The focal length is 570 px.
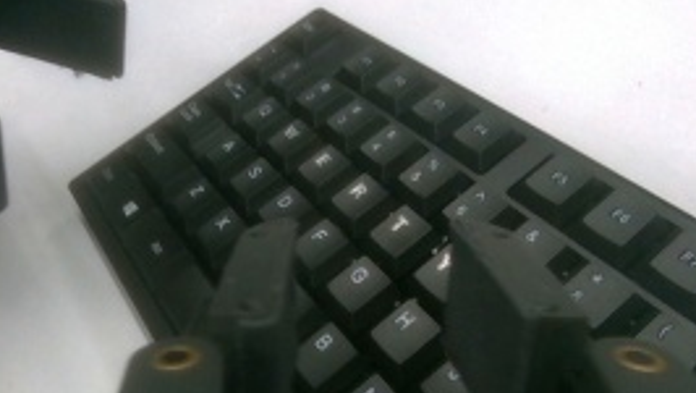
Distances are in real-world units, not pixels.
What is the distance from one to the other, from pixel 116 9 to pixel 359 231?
92 millimetres

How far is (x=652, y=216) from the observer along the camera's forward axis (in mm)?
144

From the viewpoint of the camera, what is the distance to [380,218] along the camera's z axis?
0.553 ft

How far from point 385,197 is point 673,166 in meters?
0.091

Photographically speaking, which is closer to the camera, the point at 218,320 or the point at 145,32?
the point at 218,320

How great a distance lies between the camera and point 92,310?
7.55 inches

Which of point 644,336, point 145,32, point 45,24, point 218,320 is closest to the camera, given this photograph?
point 218,320

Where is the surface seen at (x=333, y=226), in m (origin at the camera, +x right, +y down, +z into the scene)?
(-0.004, 0.009, 0.166)

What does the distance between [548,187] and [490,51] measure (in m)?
0.095

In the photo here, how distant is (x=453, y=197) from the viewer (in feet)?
0.548

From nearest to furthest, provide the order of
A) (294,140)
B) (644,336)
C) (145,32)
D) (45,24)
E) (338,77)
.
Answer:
(644,336) → (45,24) → (294,140) → (338,77) → (145,32)

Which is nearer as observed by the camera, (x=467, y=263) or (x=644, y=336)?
(x=467, y=263)

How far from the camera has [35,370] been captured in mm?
181

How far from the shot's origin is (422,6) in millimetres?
263

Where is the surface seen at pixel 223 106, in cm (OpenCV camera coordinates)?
(-4.8, -3.4, 21.7)

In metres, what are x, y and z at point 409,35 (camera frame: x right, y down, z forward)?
(0.026, -0.070, 0.252)

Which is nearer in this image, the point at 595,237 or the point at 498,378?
the point at 498,378

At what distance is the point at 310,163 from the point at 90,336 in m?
0.094

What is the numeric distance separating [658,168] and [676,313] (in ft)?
0.214

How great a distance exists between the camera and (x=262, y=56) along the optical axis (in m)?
0.229

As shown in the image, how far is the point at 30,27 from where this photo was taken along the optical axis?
0.158 m

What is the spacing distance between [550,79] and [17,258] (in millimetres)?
216

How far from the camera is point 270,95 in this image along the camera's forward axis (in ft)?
0.722
